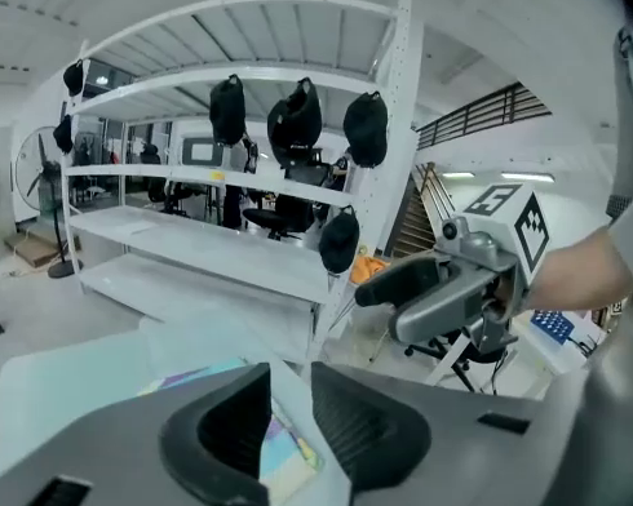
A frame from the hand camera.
Can you tell how far pixel <366, 296> is from the camera (inches)? Answer: 8.0
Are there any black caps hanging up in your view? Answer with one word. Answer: Yes
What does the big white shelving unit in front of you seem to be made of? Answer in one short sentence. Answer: It seems to be made of painted metal.
Figure out whether pixel <132, 178> or pixel <317, 257> is nearer the camera. Answer: pixel <317, 257>
How far from the camera would you say the white shelf rack at <249, 181> is (inches)? Answer: 27.5
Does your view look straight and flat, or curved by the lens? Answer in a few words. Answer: Curved, like a wide-angle lens.
Give me the range from the camera to pixel <155, 316>. (Unit: inches) Answer: 35.9
